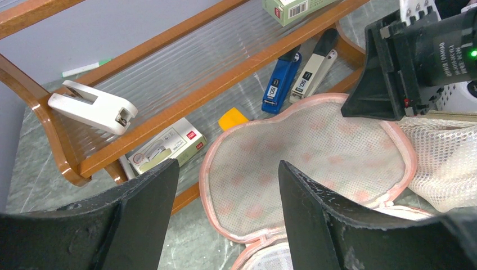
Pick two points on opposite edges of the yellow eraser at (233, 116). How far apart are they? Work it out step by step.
True size ~ 4.4 cm
Endpoints: (219, 123), (242, 113)
Size in pixels = sqrt((242 - 219)**2 + (123 - 113)**2) = 25 px
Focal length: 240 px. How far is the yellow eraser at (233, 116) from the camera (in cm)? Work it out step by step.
Depth = focal length * true size / size in pixels = 240 * 4.4 / 25 = 42.2 cm
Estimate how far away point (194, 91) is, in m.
0.292
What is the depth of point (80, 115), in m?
0.269
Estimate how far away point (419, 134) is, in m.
0.290
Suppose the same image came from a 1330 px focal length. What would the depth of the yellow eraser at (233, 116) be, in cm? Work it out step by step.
Depth = focal length * true size / size in pixels = 1330 * 4.4 / 25 = 234.1 cm
